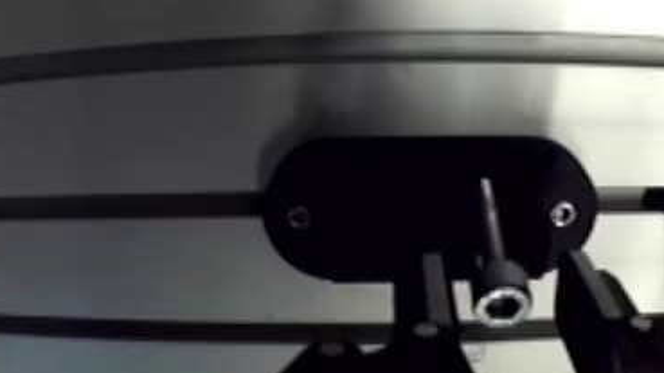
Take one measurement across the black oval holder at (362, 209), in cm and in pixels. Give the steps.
Real size ≈ 10.6 cm
Edge pixels: (260, 211), (598, 206)
Apparent size = √((598 − 260)² + (211 − 206)²) = 338 px
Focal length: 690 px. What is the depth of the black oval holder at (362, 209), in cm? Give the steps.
Depth = focal length × real size ÷ apparent size = 690 × 10.6 ÷ 338 = 21.6 cm
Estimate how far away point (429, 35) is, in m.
0.20
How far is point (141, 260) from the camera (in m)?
0.23
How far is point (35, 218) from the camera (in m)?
0.22
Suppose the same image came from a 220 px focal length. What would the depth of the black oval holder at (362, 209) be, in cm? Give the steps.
Depth = focal length × real size ÷ apparent size = 220 × 10.6 ÷ 338 = 6.9 cm
